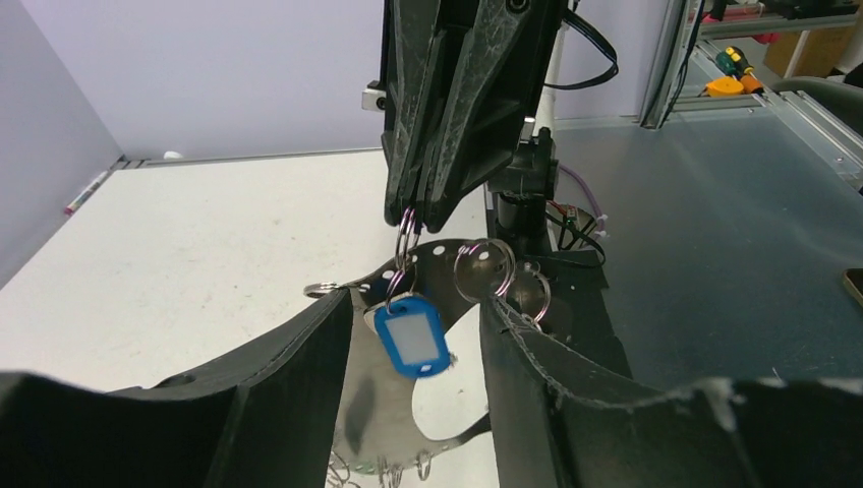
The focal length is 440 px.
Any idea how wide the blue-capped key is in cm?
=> The blue-capped key: about 2cm.
